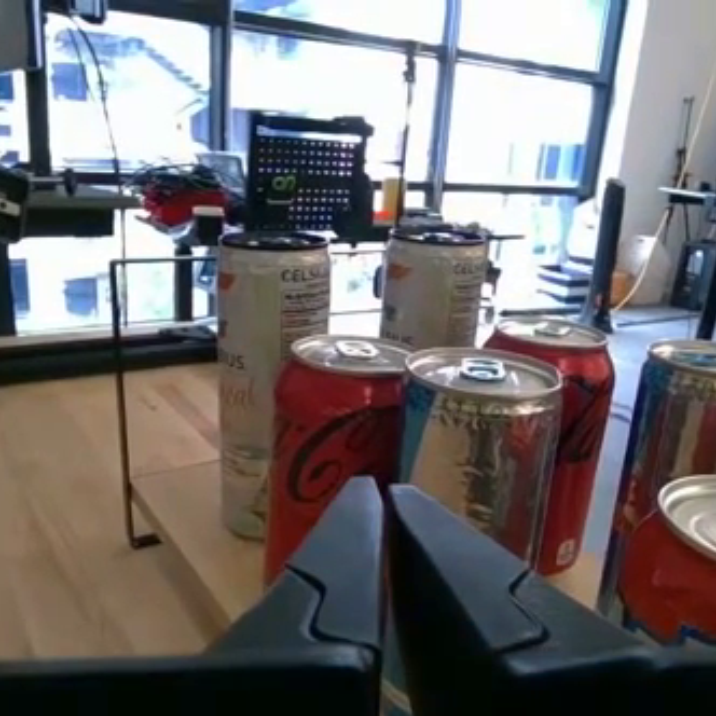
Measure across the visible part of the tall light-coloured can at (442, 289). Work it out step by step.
True size ≈ 5.2 cm
Opposite edges: (385, 286), (479, 292)
Size in the image = √((479 − 385)² + (292 − 286)²) = 94 px
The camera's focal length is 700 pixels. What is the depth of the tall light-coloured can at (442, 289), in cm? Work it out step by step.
Distance = focal length × true size ÷ size in the image = 700 × 5.2 ÷ 94 = 38.7 cm
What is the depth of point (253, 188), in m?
2.38
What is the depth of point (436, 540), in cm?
8.2
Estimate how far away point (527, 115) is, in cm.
481.6
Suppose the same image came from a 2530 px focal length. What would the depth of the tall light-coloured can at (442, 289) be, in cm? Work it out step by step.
Distance = focal length × true size ÷ size in the image = 2530 × 5.2 ÷ 94 = 140.0 cm
